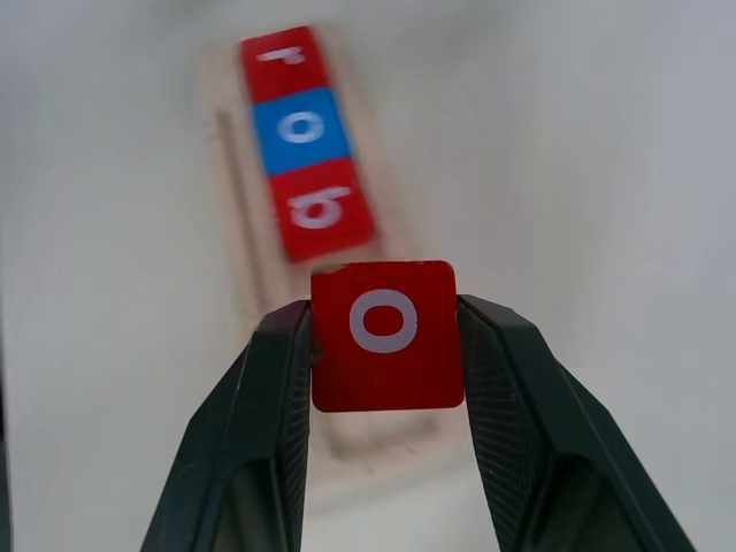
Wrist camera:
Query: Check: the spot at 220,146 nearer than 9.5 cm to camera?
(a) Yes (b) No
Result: (b)
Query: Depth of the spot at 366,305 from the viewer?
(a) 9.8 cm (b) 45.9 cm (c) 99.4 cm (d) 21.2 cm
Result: (a)
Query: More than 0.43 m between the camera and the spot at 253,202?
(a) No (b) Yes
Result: (a)
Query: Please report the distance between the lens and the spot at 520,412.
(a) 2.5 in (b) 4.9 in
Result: (a)
